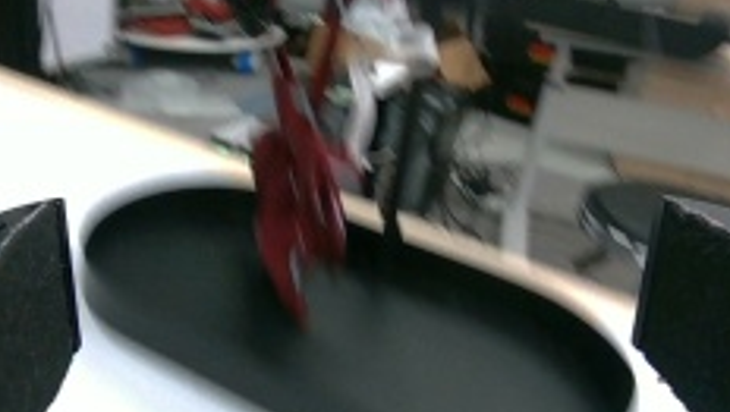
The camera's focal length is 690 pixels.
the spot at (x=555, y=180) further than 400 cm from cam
No
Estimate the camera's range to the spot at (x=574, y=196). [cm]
About 239.8 cm from the camera.
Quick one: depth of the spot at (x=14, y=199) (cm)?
43.7 cm.
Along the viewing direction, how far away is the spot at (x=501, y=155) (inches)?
Looks like 101.9 in.
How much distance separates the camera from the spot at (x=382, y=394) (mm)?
About 336 mm from the camera.
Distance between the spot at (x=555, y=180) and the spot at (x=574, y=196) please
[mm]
My estimate is 115 mm.
